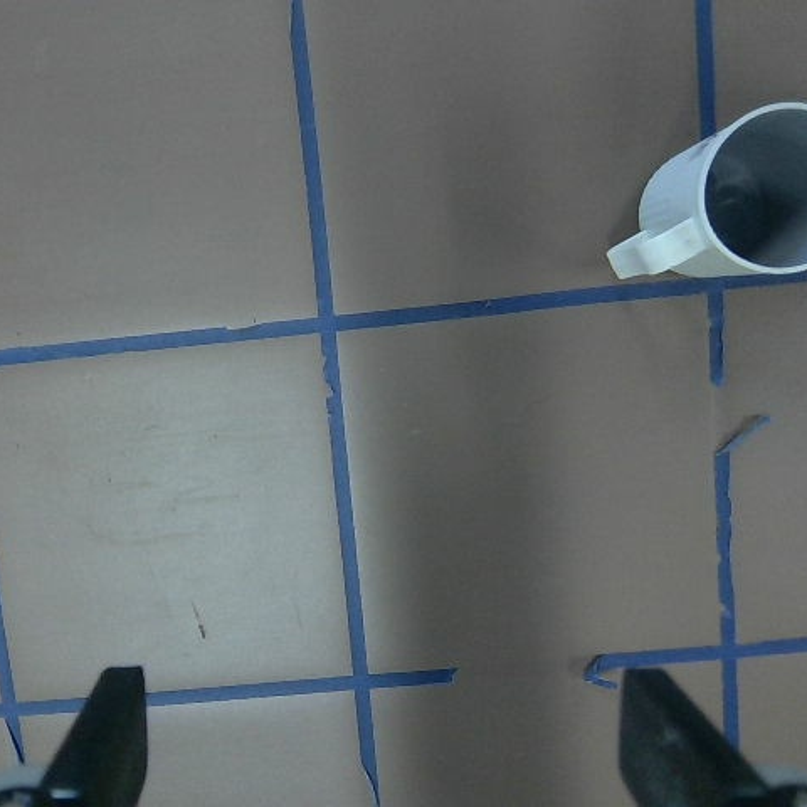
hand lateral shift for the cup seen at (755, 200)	right by 25.0 cm
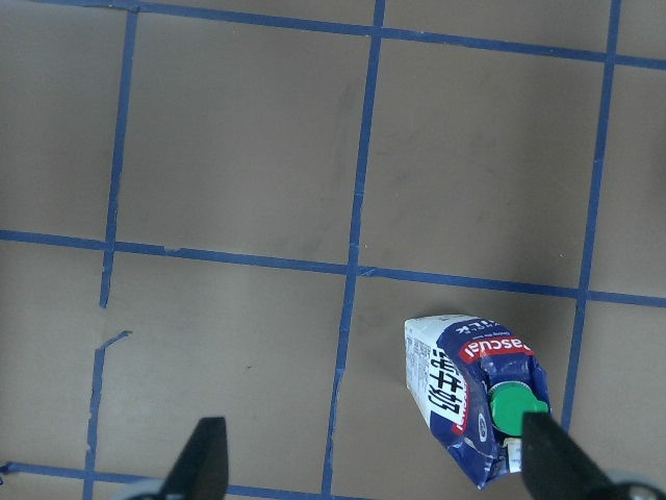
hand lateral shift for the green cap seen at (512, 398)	right by 10.1 cm
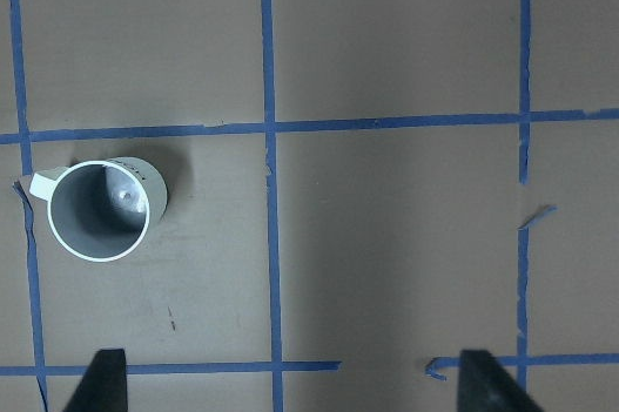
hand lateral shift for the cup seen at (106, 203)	left by 15.4 cm
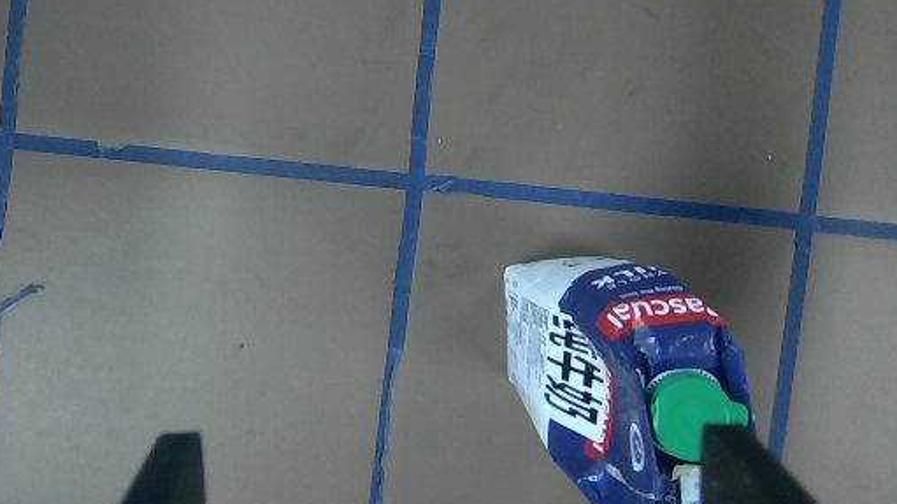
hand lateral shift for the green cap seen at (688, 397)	right by 10.2 cm
